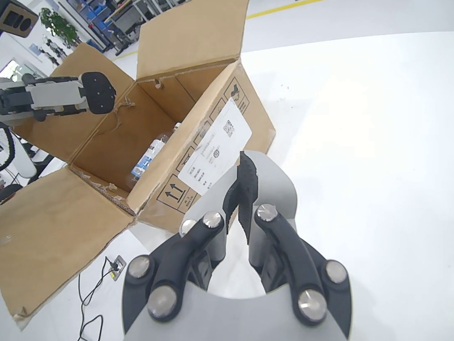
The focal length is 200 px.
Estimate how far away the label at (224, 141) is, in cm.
28.4
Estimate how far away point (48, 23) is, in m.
4.63
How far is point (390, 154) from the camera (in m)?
0.27
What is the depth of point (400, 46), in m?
0.35
